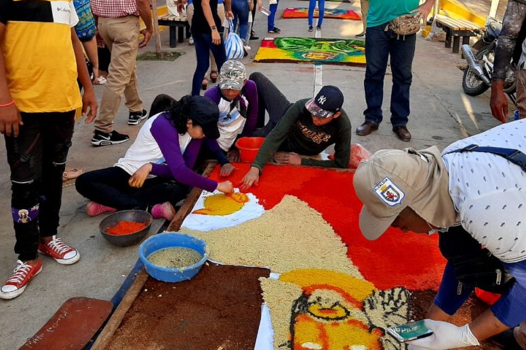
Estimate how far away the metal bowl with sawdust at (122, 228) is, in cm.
317.4
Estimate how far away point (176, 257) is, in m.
2.75
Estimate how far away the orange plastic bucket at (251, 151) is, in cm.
416.8
